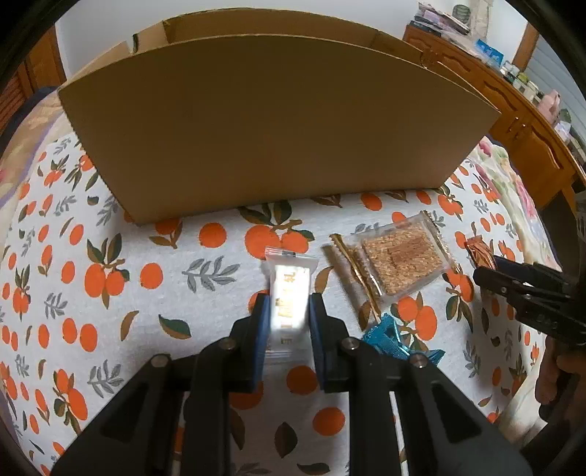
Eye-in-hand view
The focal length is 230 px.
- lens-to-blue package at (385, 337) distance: 12 cm
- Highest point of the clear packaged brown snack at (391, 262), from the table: 2 cm
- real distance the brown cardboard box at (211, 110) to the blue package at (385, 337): 16 cm
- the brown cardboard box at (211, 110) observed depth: 8 cm
